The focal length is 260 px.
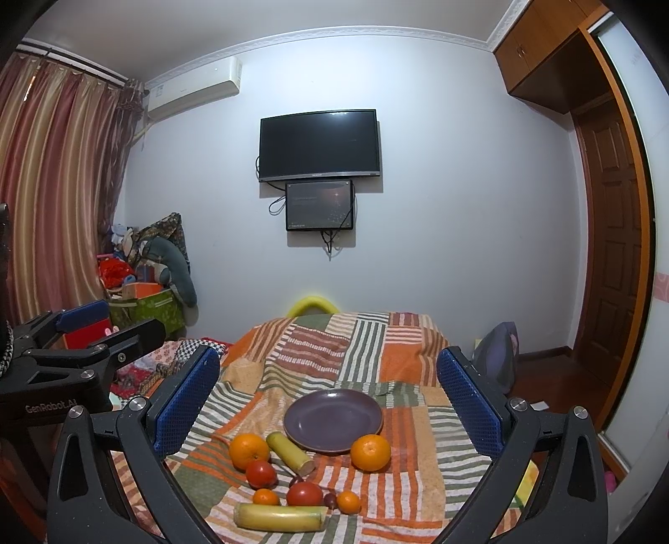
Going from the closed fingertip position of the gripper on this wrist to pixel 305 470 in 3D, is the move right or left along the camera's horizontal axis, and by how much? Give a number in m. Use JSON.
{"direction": "left", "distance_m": 0.034}

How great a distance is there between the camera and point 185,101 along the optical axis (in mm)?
1413

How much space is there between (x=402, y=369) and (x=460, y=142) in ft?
4.772

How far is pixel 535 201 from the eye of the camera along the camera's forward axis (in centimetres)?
130.0

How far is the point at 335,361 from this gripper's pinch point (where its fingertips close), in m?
0.594

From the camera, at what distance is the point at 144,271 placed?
1380mm

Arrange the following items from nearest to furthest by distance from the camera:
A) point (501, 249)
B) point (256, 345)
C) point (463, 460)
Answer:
point (463, 460), point (256, 345), point (501, 249)

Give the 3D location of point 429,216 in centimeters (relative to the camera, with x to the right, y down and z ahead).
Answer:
(61.0, -36.3, 142.6)

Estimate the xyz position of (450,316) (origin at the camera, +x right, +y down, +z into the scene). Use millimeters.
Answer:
(785, 248, 1502)

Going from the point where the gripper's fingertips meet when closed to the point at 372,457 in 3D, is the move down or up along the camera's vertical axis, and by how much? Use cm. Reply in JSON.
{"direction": "down", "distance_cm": 23.2}

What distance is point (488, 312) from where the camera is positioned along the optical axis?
57.71 inches

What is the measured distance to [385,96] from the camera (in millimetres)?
1330

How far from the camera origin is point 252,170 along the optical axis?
4.953 ft

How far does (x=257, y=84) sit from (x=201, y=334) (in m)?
1.872

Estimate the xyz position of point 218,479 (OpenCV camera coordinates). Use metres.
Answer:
(-0.161, 0.298, 0.270)

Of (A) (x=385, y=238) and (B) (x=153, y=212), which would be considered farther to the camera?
(B) (x=153, y=212)

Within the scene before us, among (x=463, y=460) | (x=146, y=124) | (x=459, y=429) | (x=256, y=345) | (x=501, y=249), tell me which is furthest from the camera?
(x=146, y=124)

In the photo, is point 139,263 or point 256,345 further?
point 139,263

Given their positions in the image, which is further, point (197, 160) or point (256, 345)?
point (197, 160)

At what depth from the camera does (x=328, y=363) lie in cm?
68.1

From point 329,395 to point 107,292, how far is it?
1.660 m

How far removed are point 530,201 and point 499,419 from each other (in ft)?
6.255

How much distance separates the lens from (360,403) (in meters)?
0.491

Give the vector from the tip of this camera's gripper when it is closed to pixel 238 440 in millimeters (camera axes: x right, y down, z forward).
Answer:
(-143, 223, 205)

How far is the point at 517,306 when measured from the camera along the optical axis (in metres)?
1.432

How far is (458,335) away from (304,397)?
1357 millimetres

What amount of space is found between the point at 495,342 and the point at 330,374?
1195 millimetres
